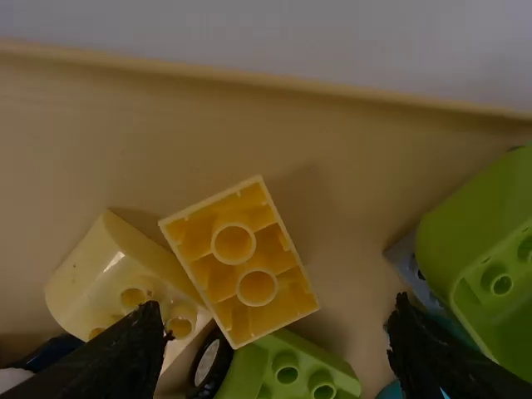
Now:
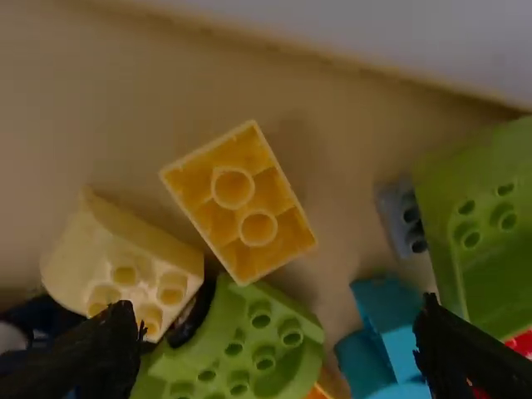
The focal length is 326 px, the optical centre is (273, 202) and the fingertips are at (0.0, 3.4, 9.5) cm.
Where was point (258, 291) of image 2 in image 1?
[279, 341]
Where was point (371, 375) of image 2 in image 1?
out of view
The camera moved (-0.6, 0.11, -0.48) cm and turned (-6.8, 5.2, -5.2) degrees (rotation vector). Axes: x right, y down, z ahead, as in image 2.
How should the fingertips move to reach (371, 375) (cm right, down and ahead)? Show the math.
Match in image 1: out of view, so can't triangulate
Depth by eye ≈ 14.8 cm
Right of the camera = (x - centre x) × depth / focal length = (371 - 273) × 14.8 / 326 = 4.4 cm
Down from the camera = (y - centre y) × depth / focal length = (375 - 202) × 14.8 / 326 = 7.9 cm
Offset = (right, down, depth) - fingertips = (4.4, 7.9, 14.8) - (0.0, 3.4, 9.5) = (4.4, 4.5, 5.3) cm
Between the fingers? no
